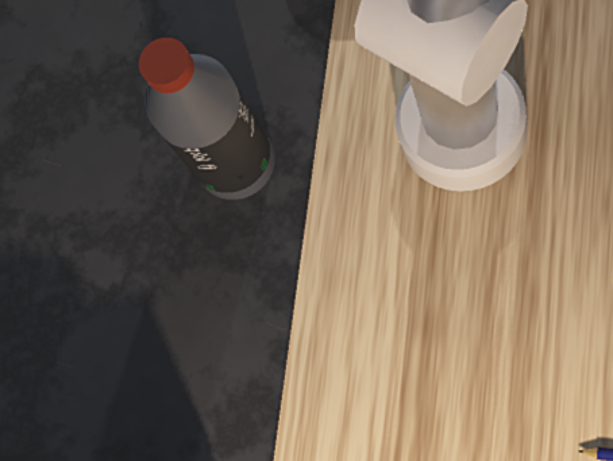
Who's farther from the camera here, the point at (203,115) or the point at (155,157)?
The point at (155,157).
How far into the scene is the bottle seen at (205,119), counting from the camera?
74.0cm.
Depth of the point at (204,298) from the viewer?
84.0cm.
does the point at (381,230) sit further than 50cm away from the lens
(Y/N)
Y.
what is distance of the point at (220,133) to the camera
75.7cm.
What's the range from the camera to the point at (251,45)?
89.1cm.
